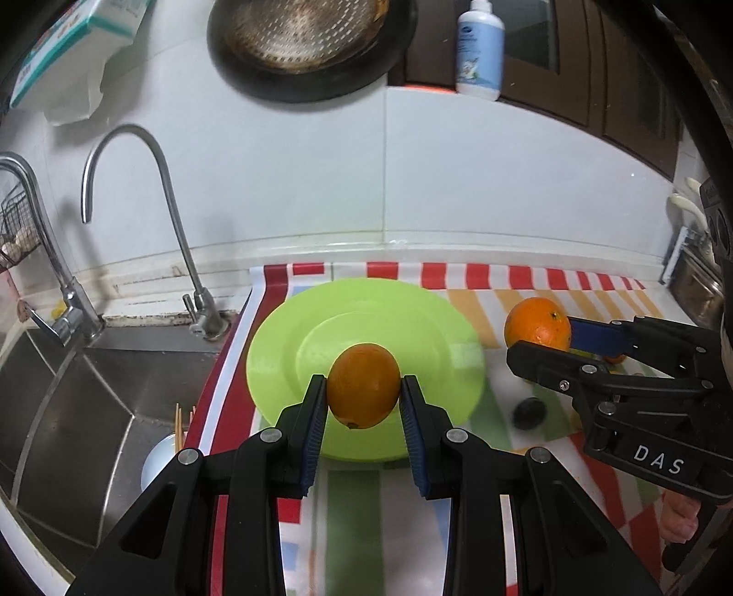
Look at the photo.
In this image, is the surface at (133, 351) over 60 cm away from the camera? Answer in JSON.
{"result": false}
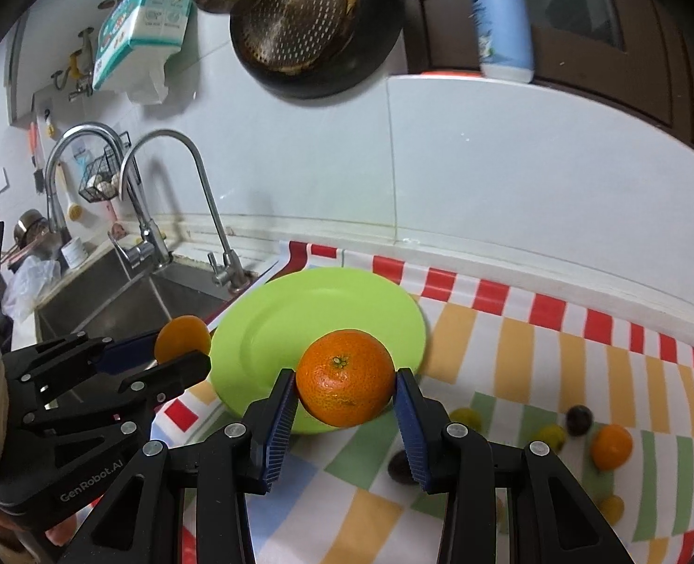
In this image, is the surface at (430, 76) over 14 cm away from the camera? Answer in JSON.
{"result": true}
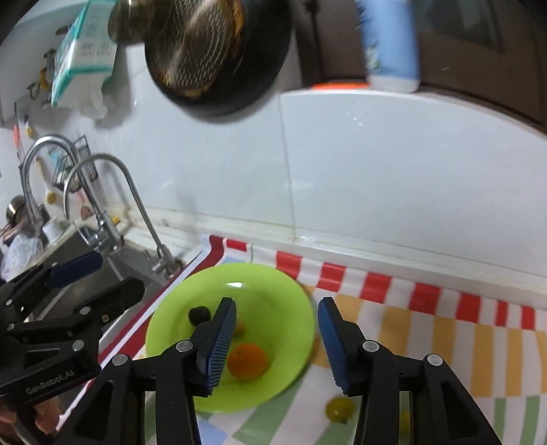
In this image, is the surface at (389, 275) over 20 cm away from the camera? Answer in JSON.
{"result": true}
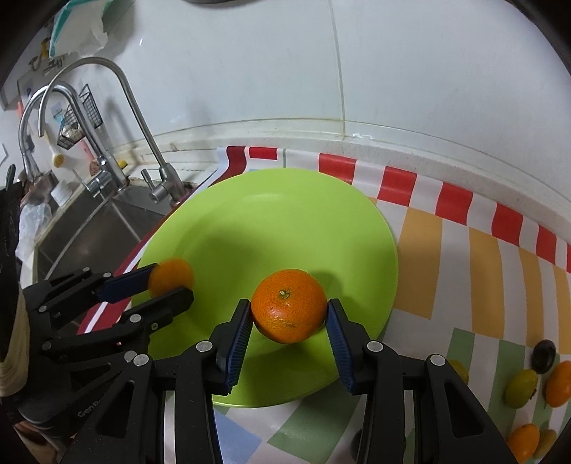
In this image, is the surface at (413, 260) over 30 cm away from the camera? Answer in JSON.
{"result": false}
